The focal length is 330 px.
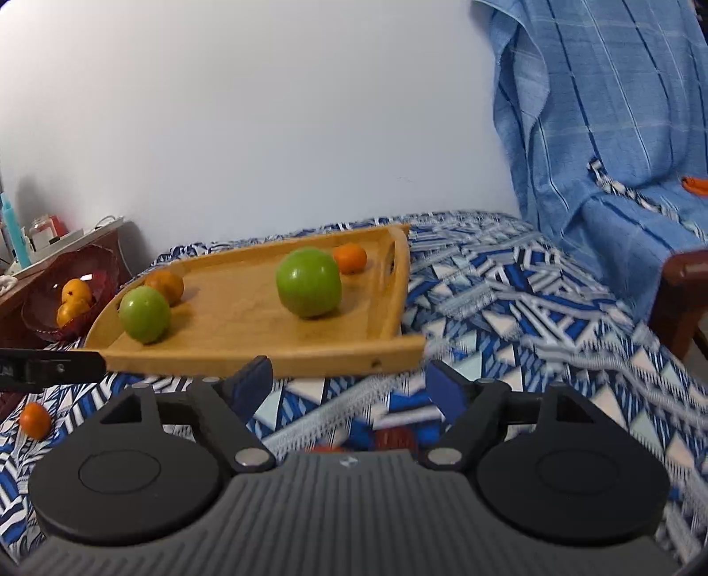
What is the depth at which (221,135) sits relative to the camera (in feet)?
2.094

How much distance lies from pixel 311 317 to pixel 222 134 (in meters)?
0.560

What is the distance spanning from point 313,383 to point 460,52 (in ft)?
2.147

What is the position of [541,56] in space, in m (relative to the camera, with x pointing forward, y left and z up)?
(0.380, -0.313, 0.371)

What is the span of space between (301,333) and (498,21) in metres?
0.616

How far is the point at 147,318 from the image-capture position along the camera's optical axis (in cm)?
27.6

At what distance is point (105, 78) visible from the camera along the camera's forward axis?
1.848ft

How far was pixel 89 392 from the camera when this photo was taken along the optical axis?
0.246m

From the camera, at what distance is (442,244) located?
422mm

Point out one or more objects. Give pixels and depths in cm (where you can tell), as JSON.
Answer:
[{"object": "wooden tray", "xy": [248, 349]}, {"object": "apples", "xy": [145, 314], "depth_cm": 27.5}, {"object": "red glass bowl", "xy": [103, 270]}, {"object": "loose orange", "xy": [33, 419]}]

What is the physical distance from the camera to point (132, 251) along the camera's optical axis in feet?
2.583

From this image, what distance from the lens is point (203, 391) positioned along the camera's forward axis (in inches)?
3.24

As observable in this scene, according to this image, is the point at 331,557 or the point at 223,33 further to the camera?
the point at 223,33

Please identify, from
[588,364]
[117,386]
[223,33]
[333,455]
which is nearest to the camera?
[333,455]

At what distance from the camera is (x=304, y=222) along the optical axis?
2.336ft

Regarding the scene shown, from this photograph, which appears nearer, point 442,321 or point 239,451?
point 239,451

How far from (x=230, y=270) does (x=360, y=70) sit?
1.512ft

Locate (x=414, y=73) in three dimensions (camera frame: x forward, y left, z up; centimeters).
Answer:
(55.1, -12.6, 41.2)
